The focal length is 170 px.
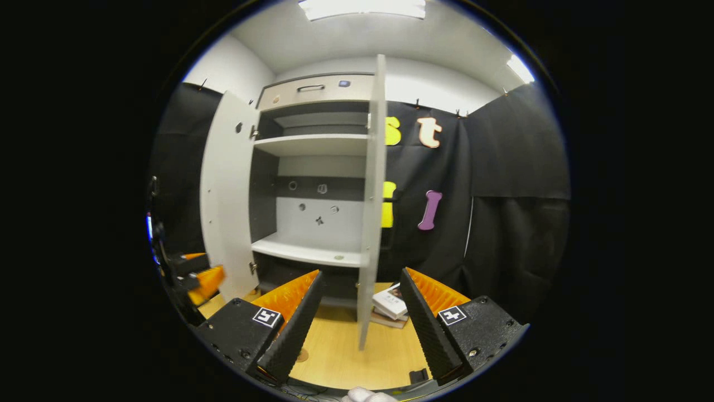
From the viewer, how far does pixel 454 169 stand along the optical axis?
103.8cm

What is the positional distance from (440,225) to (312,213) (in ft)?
2.88

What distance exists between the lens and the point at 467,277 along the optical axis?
39.82 inches

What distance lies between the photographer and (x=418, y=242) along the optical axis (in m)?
1.13

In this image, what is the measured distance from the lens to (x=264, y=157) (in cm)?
63.5

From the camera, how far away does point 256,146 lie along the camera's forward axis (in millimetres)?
529

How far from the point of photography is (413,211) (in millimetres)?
1094

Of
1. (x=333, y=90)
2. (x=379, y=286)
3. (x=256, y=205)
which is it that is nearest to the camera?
(x=333, y=90)

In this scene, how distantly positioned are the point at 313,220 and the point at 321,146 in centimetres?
39.0

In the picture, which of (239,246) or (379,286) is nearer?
(239,246)

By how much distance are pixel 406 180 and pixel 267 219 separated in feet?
2.84

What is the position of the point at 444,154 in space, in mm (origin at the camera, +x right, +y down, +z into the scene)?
(626, -487, 1012)

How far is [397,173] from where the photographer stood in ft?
3.44

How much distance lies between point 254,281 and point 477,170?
153.8cm

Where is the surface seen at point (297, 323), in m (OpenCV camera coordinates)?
(-0.035, 0.073, 0.073)

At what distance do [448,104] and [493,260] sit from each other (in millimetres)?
1443

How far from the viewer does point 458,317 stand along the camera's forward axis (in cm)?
5.9

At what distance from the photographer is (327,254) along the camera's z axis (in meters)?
0.59

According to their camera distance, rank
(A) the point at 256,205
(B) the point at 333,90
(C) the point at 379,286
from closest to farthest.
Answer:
(B) the point at 333,90 → (A) the point at 256,205 → (C) the point at 379,286

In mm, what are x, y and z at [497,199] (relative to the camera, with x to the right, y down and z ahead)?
(909, -108, 782)

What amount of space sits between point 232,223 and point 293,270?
392 mm

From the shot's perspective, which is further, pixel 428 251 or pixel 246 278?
pixel 428 251

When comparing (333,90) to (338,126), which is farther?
(338,126)
